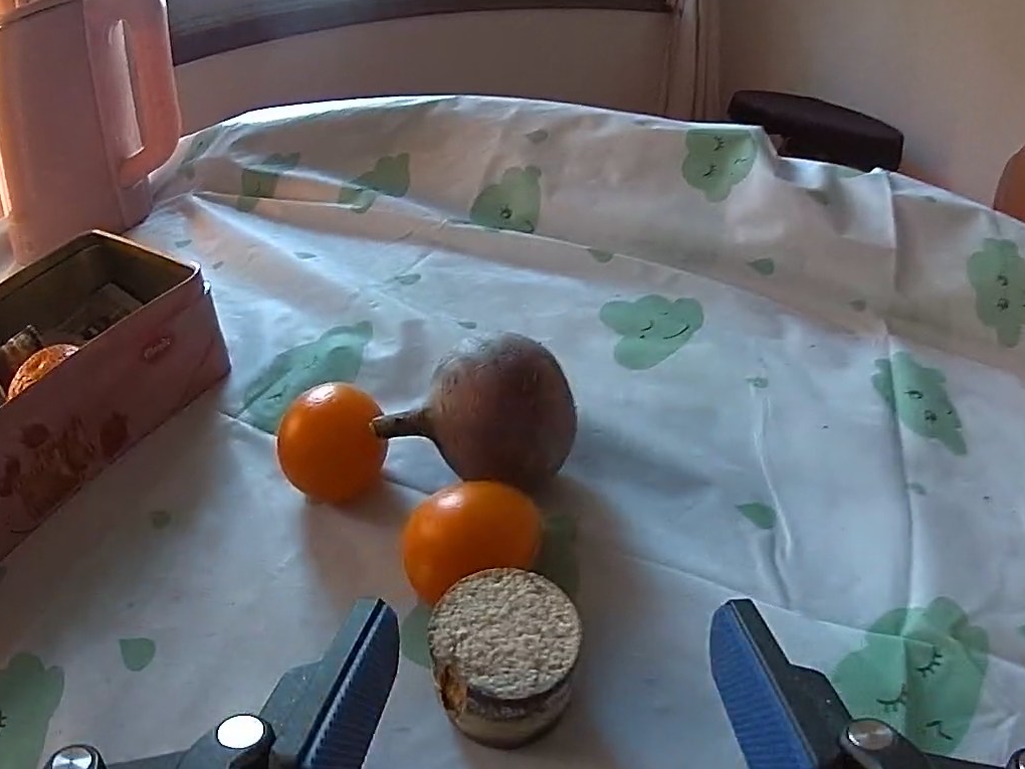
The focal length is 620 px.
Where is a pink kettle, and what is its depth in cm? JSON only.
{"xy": [82, 108], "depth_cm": 30.2}
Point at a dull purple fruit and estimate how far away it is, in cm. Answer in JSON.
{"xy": [501, 412], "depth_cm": 16.7}
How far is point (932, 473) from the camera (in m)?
0.20
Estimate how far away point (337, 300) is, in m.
0.27
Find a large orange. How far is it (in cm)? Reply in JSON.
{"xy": [462, 530], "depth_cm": 14.6}
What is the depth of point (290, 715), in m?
0.08
